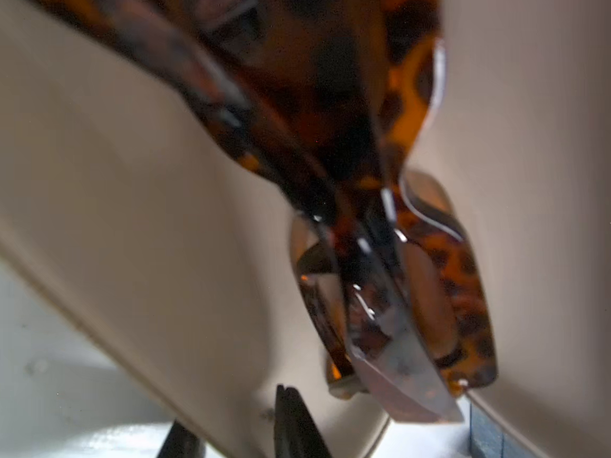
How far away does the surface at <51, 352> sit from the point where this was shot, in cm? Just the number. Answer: 7.0
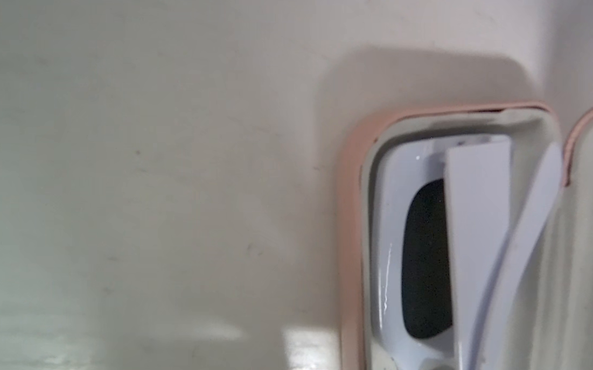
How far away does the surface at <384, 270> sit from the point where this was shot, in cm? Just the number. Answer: 9.9
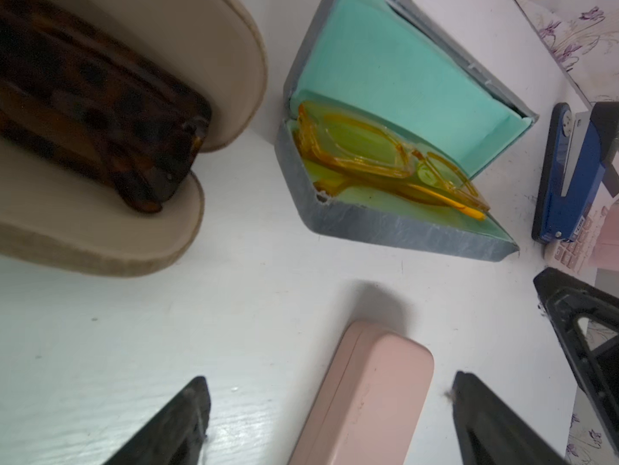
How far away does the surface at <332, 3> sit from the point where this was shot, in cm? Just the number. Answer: 11.4
